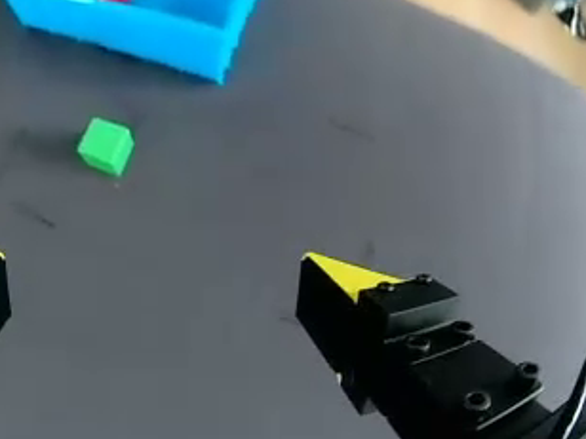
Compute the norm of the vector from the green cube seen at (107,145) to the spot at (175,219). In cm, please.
7.5 cm.
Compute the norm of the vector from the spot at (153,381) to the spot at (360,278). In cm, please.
22.1 cm.
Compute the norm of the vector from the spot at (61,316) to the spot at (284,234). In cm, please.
17.7 cm.
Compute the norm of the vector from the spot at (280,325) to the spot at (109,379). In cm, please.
12.9 cm.
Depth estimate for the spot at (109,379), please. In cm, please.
25.7 cm.
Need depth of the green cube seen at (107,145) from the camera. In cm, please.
26.5 cm.
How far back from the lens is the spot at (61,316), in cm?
25.8 cm.
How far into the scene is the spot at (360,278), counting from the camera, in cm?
10.4 cm.
